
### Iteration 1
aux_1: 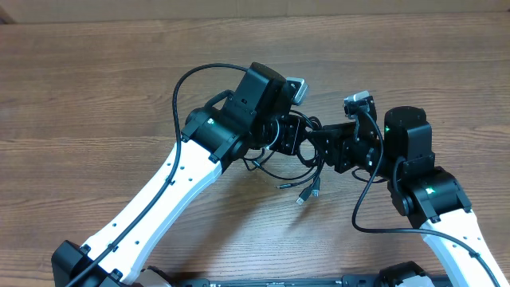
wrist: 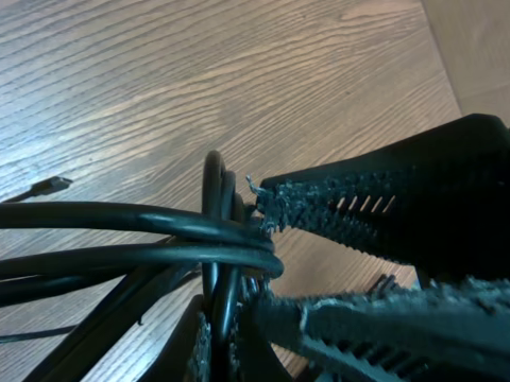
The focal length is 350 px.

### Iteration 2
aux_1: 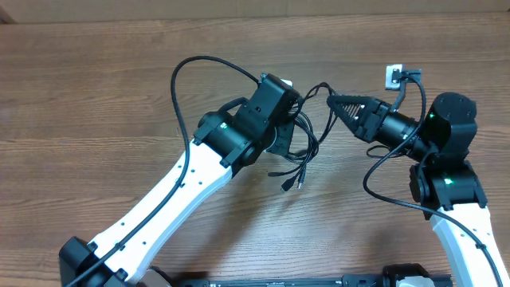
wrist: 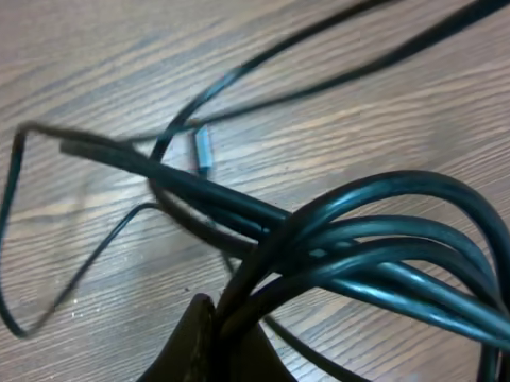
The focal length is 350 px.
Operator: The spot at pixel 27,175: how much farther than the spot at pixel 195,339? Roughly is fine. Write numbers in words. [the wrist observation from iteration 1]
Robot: Two hundred millimetres
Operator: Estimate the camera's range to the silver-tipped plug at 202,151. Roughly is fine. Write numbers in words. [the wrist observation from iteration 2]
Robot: Three hundred six millimetres
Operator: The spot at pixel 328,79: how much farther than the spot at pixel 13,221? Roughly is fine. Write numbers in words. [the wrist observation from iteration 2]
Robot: Seventy-one millimetres
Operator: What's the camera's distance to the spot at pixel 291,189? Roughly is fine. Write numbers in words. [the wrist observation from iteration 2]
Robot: Three hundred twenty-one millimetres
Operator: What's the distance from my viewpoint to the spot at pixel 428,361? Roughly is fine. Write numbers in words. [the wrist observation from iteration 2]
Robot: Three hundred thirty-four millimetres
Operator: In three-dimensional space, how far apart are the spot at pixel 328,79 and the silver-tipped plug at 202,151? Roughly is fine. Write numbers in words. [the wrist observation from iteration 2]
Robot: One hundred forty-two millimetres
